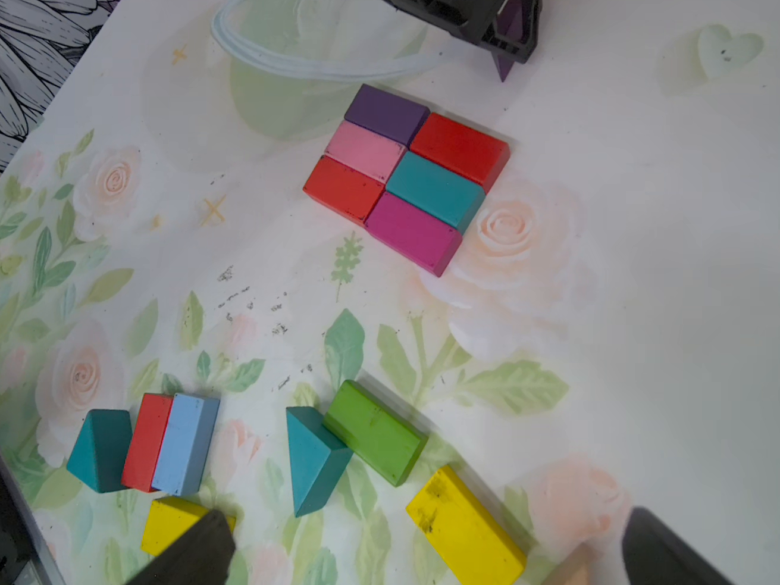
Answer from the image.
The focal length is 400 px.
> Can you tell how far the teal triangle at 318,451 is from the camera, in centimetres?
22.4
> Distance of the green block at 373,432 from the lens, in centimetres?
23.3
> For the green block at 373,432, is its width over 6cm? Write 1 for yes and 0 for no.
0
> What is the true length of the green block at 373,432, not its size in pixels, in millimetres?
61
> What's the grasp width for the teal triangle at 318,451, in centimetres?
3.4
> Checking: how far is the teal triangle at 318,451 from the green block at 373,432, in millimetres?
32
